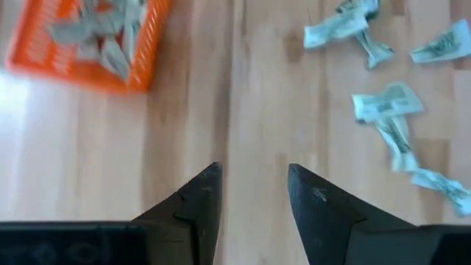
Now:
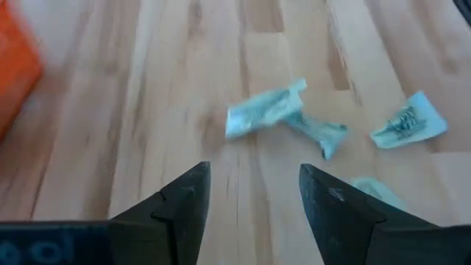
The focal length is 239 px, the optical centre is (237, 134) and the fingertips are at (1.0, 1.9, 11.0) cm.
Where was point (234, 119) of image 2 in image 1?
[310, 36]
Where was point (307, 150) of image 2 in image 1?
[360, 59]
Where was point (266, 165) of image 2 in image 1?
[330, 70]
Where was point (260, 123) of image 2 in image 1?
[331, 39]
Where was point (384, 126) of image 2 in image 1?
[423, 46]
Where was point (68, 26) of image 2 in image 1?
out of view
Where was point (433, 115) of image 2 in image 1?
[467, 40]
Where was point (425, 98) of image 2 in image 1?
[466, 26]
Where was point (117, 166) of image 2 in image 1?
[232, 69]
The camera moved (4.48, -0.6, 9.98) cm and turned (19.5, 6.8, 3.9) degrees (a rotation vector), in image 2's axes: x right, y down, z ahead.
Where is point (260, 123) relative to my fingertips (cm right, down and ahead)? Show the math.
Match in image 1: (331, 39)
Lens distortion: small
Without the rotation = (331, 39) rotated by (-19.5, -6.8, -3.9) degrees = (291, 122)
Parallax in x = 291 - 260 = 31 px
Pixels from centre = 291 - 237 = 54 px
Depth = (focal length * move right - pixels from centre * move ahead) / parallax = (239 * 4.48 - 54 * 9.98) / 31 = (1070.72 - 538.92) / 31 = 531.8 / 31 = 17.2 cm
Right of the camera = (x - centre x) * depth / focal length = (260 - 237) * 17.2 / 239 = 1.7 cm
Down from the camera = (y - centre y) * depth / focal length = (123 - 134) * 17.2 / 239 = -0.8 cm
Offset = (right, down, depth) - fingertips = (1.7, -0.8, 17.2) - (1.0, 1.9, 11.0) = (0.7, -2.7, 6.2) cm
Is that point where the fingertips would close? no
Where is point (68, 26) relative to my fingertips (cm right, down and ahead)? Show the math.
Match in image 1: out of view, so can't triangulate
Depth ≈ 21.3 cm
Right of the camera ≈ -15.2 cm
Down from the camera ≈ -9.7 cm
Offset = (right, down, depth) - fingertips = (-15.2, -9.7, 21.3) - (1.0, 1.9, 11.0) = (-16.2, -11.6, 10.3) cm
Is that point where the fingertips would close? no
